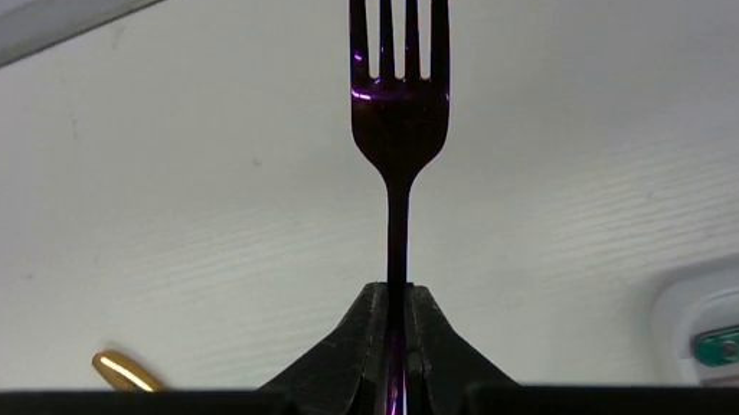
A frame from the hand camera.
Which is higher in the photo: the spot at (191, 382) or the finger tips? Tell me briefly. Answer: In the photo, the finger tips appear higher than the spot at (191, 382).
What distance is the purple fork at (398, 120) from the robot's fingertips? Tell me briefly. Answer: The purple fork at (398, 120) lies roughly 1.8 inches from the fingertips.
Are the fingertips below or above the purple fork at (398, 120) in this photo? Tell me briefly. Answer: In the photo, the fingertips are below the purple fork at (398, 120).
